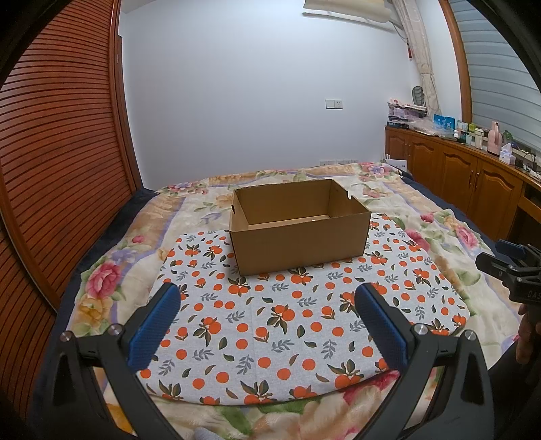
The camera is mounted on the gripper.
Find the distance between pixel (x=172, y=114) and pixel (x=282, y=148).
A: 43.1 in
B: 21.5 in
A
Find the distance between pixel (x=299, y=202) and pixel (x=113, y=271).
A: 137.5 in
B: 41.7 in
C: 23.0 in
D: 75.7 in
C
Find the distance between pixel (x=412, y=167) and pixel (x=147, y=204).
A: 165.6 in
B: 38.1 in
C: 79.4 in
C
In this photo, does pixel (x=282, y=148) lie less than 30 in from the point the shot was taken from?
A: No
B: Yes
A
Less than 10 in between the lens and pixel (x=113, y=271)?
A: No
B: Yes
A
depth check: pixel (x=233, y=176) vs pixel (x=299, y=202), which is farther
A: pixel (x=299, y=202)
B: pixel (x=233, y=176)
B
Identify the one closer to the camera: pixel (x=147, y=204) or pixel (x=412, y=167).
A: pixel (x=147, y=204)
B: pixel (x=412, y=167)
A
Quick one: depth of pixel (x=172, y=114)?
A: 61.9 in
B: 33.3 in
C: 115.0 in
A
